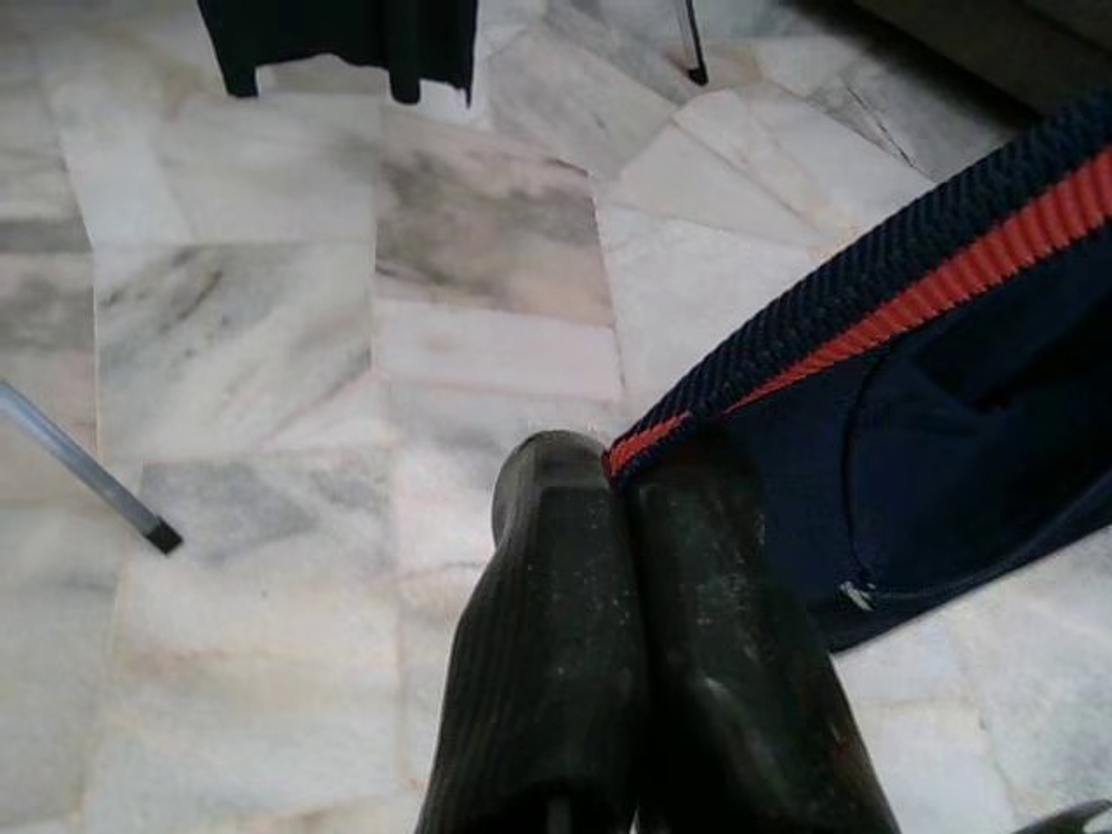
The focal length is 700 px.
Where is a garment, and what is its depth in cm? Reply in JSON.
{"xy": [419, 39], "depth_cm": 79.4}
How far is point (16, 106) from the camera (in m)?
0.979
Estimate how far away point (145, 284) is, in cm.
86.8
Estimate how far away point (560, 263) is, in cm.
96.8
